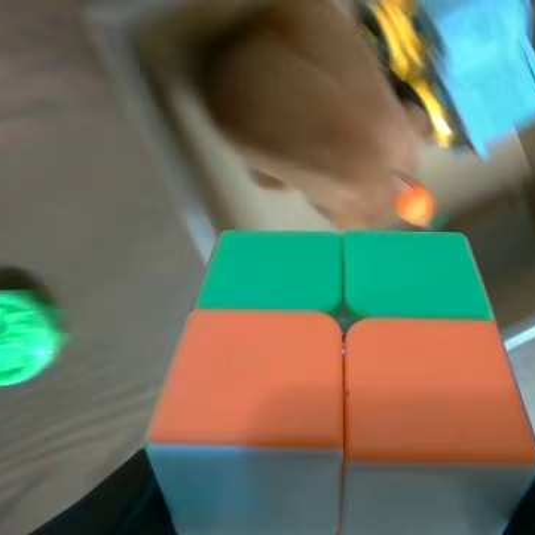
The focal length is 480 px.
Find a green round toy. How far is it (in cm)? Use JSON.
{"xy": [0, 336], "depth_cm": 25.4}
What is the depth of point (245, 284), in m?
0.086
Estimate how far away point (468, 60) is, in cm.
21.7
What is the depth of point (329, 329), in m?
0.078
